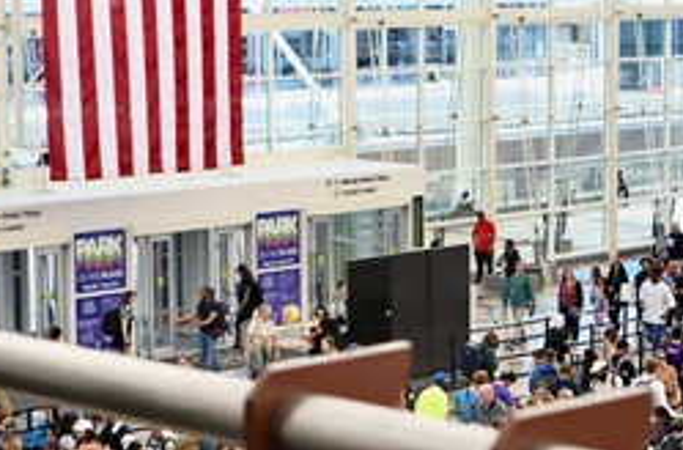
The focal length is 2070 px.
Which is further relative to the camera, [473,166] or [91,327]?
[473,166]

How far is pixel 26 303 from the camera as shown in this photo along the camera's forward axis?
91.7 feet

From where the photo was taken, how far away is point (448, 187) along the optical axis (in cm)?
3754

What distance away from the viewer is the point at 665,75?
135 ft

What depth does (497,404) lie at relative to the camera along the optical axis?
20750 mm

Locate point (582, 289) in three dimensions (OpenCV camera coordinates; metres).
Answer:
(3.96, 1.06, 33.80)

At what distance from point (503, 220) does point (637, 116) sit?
4201 millimetres

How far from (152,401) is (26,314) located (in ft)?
87.7

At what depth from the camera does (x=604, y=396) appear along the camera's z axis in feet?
4.33

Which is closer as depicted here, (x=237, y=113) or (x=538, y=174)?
(x=237, y=113)

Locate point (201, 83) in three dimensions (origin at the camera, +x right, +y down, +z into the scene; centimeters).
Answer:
(-168, -170, 2513)

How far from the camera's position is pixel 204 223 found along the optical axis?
29.6 meters

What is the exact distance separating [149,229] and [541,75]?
12.0 meters

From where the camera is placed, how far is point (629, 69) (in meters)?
40.3

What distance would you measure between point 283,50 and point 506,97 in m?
5.37

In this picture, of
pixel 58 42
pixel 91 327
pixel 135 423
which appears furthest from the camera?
pixel 91 327

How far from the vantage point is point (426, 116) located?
36970 millimetres

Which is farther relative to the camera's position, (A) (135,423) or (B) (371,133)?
(B) (371,133)

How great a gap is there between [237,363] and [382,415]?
27687 mm

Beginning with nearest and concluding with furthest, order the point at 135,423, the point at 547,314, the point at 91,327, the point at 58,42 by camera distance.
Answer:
the point at 135,423
the point at 58,42
the point at 91,327
the point at 547,314

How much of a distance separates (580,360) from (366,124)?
10648mm

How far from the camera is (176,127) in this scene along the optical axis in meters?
24.9

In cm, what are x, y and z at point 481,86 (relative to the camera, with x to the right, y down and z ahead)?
(254, -252, 3761)
